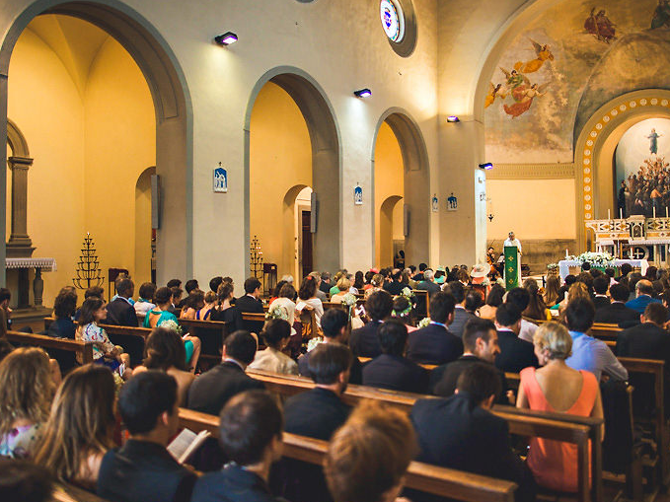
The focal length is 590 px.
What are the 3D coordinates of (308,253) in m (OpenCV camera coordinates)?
(-0.73, 0.08, 16.17)

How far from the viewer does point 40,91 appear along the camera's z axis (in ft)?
36.3

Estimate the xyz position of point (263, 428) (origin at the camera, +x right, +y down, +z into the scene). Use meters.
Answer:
(-0.20, 0.50, 1.69)

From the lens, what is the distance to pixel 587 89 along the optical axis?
761 inches

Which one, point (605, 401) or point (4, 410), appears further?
point (605, 401)

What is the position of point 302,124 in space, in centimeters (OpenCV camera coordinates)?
(-83, -322, 1500)

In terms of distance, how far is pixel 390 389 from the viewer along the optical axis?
3.17 meters

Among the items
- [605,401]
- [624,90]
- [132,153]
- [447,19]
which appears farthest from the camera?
[624,90]

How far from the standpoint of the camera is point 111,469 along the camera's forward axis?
1892mm

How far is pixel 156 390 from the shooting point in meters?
1.98

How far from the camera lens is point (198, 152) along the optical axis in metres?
8.71

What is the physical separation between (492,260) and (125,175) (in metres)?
10.7

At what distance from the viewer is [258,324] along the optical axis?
19.9 ft

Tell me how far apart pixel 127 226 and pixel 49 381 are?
10401 mm

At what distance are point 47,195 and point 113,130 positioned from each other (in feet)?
5.91

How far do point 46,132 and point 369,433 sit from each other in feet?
38.2

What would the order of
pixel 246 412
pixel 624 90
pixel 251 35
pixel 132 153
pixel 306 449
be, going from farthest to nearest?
1. pixel 624 90
2. pixel 132 153
3. pixel 251 35
4. pixel 306 449
5. pixel 246 412

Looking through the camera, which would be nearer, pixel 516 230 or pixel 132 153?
pixel 132 153

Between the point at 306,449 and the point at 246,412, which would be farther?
the point at 306,449

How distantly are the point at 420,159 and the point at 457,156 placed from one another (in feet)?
3.42

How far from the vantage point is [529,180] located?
1980 cm

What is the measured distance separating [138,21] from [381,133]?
424 inches

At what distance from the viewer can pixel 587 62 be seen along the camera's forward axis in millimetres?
18826
